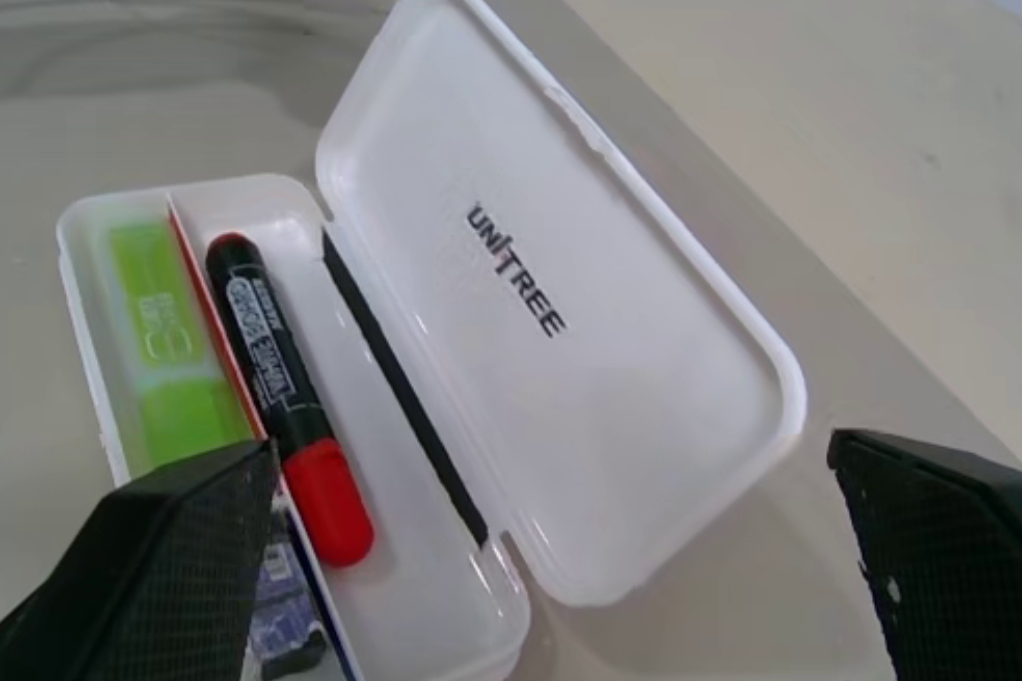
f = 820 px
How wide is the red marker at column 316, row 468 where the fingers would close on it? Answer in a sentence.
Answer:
The width across the red marker at column 316, row 468 works out to 1.7 cm.
